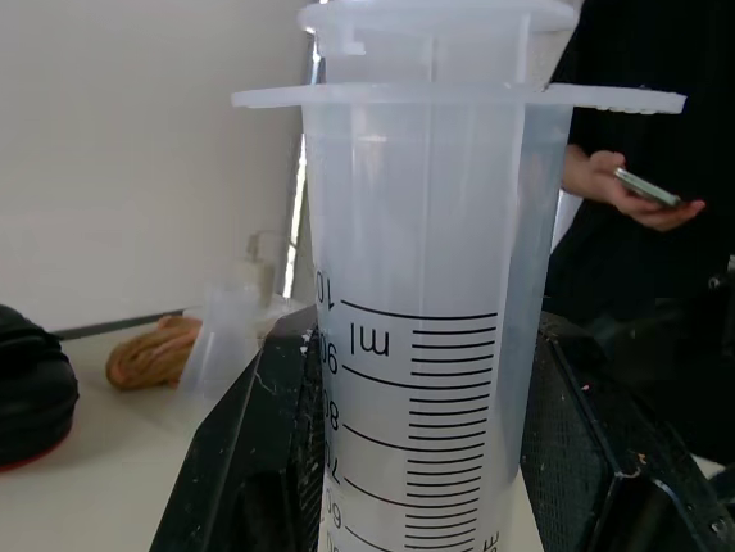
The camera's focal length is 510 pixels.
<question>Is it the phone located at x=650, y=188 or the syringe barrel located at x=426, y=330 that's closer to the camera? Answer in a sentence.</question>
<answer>Pretty sure it's the syringe barrel.</answer>
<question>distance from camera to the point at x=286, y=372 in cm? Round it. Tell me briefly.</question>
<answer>Looks like 7 centimeters.</answer>
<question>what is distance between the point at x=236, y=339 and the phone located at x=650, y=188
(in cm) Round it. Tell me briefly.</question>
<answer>Around 53 centimeters, point to point.</answer>
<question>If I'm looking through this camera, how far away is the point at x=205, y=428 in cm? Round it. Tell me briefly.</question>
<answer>Approximately 6 centimeters.</answer>
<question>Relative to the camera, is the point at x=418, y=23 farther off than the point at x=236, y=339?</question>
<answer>No</answer>
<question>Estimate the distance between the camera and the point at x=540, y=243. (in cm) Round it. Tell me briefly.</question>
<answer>About 7 centimeters.</answer>
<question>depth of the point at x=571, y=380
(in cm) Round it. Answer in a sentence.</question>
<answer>I'd estimate 7 centimeters.</answer>
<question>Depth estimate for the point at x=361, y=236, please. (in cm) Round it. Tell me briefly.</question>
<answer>Close to 7 centimeters.</answer>
